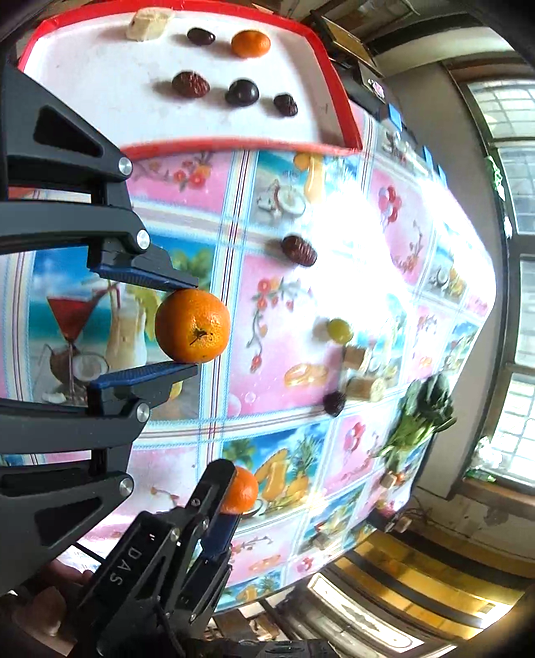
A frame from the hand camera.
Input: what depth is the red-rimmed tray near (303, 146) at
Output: 0.158 m
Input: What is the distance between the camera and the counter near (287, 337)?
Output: 0.209 m
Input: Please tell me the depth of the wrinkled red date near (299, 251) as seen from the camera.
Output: 0.185 m
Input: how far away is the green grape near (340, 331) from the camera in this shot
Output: 0.220 m
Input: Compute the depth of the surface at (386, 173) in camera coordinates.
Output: 0.239 m
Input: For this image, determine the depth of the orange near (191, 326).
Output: 0.102 m
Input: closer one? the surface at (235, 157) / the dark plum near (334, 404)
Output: The surface at (235, 157)
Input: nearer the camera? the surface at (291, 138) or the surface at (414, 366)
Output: The surface at (291, 138)
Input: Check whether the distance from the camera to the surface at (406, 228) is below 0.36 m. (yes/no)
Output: Yes
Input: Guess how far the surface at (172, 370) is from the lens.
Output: 0.098 m
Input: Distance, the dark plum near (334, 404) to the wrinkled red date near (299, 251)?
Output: 0.147 m
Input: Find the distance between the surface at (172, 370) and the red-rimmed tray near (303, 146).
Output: 0.182 m
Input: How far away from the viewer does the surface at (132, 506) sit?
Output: 0.153 m
